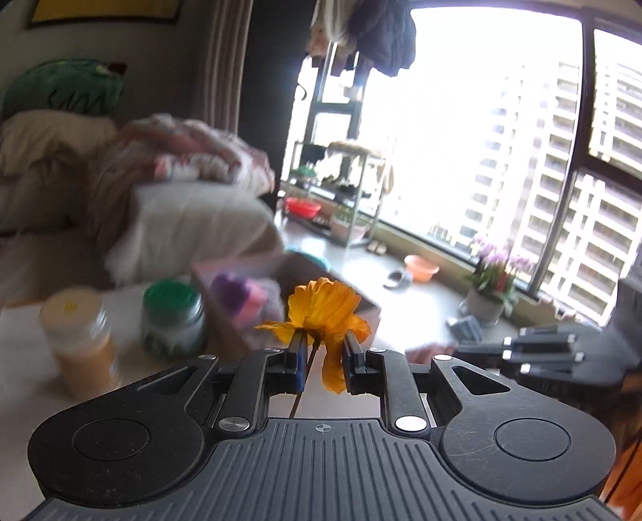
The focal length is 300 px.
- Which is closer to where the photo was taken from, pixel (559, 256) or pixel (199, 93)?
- pixel (199, 93)
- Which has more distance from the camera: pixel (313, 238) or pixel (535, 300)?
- pixel (313, 238)
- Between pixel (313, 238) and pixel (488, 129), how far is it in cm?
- 168 cm
